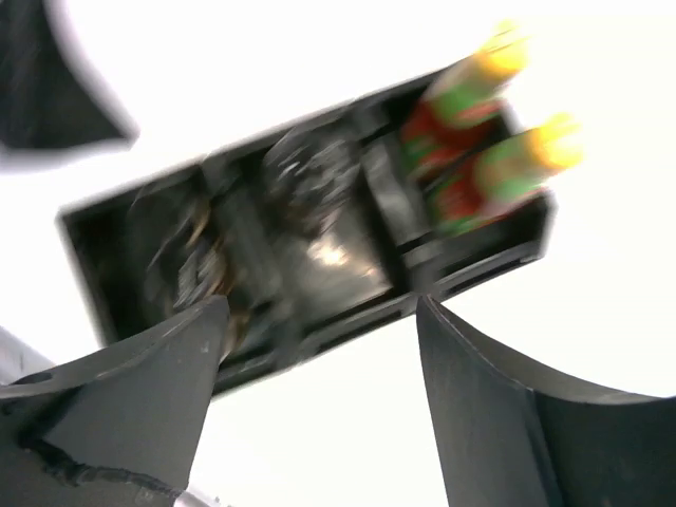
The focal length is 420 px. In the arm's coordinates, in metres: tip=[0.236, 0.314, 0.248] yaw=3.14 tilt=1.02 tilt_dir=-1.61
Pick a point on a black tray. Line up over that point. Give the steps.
Black tray: at (318, 295)
Where the gripper would land: (315, 310)
Offset right in the picture ≈ 0.003 m
Offset up in the picture ≈ 0.013 m
Picture right, in the arm's axes = (cos(yaw), sin(yaw)) = (cos(3.14), sin(3.14)) = (-1.000, 0.002)
Picture up, in the arm's axes = (-sin(yaw), cos(yaw)) = (-0.002, -1.000)
Move = offset right × picture right + offset up × picture up = 0.003 × (-1.000, 0.002) + 0.013 × (-0.002, -1.000) = (-0.003, -0.013) m
Goal = tip + move = (0.236, 0.314) + (-0.003, -0.013) = (0.233, 0.301) m
Distance to move = √((-0.003)² + (-0.013)²) = 0.013 m
Lined up before the move (within 0.02 m)? 0.013 < 0.02, so yes
